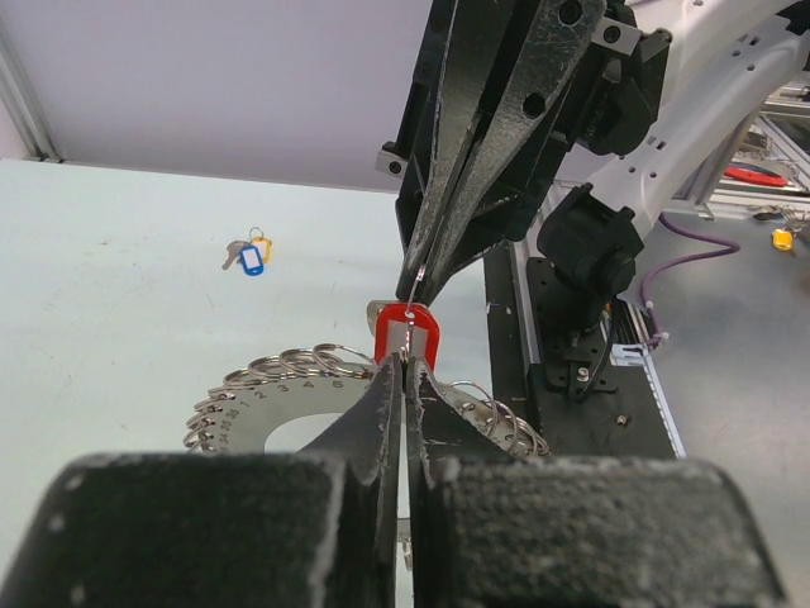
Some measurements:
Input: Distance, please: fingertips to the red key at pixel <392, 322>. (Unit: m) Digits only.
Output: 0.023
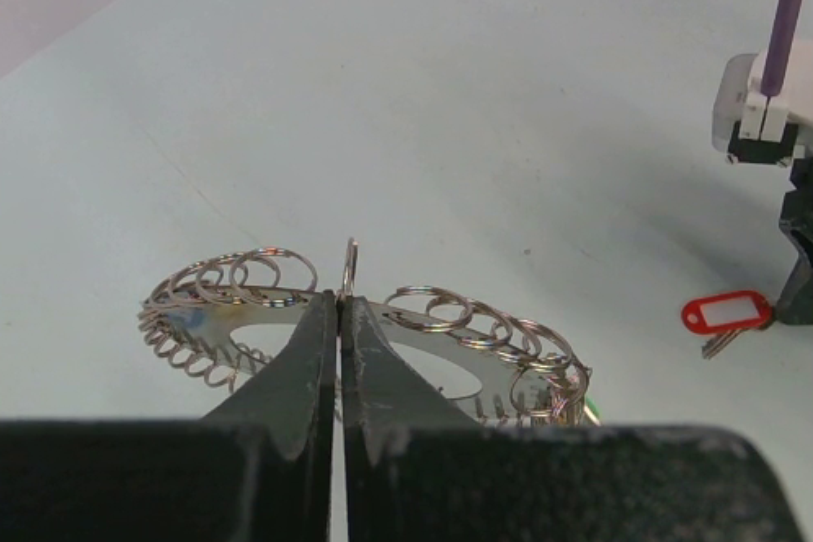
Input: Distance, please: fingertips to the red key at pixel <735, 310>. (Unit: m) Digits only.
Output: 0.333
